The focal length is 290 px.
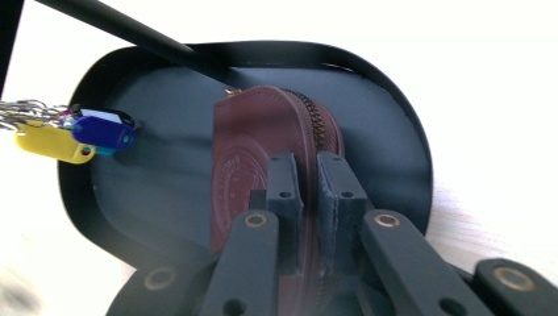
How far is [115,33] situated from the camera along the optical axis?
14.1 cm

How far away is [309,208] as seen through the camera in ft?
0.331

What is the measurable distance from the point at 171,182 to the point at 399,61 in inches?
6.98

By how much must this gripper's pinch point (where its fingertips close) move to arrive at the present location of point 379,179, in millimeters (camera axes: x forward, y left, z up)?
(35, -43, -5)

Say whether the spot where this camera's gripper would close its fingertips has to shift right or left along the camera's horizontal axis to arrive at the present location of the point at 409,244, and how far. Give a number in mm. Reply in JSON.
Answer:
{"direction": "right", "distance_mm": 19}

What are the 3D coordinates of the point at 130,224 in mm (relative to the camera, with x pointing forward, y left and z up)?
(241, 125, -57)

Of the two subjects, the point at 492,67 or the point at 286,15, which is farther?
the point at 286,15

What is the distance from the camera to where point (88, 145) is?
0.204m

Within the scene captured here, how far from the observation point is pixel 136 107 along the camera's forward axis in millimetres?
251

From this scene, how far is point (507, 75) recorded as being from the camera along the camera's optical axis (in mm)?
129

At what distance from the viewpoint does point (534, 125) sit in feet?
0.403

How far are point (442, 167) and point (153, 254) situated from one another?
8.18 inches

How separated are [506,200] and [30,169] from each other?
44.6cm

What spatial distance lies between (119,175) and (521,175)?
281 millimetres

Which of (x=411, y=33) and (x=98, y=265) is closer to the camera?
(x=411, y=33)

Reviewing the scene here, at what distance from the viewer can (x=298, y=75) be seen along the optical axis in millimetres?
176

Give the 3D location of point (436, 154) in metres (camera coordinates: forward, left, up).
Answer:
(0.140, -0.077, 0.001)

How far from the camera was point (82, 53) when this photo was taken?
1.018 ft

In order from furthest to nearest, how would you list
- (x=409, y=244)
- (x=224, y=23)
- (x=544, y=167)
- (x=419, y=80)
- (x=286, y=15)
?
(x=224, y=23) → (x=286, y=15) → (x=419, y=80) → (x=544, y=167) → (x=409, y=244)

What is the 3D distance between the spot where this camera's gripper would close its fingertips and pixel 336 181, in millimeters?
29

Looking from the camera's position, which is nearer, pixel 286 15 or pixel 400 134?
pixel 400 134

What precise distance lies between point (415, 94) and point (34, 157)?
1.330ft

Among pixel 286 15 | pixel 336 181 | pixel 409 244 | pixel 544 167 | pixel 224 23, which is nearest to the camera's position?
pixel 409 244

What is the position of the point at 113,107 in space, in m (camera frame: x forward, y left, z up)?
(0.267, 0.155, 0.047)

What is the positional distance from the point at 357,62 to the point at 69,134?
19.1 centimetres

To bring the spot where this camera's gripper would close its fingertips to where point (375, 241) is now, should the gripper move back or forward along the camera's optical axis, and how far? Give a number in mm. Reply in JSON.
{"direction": "back", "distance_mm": 50}

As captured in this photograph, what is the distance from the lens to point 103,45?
11.52 inches
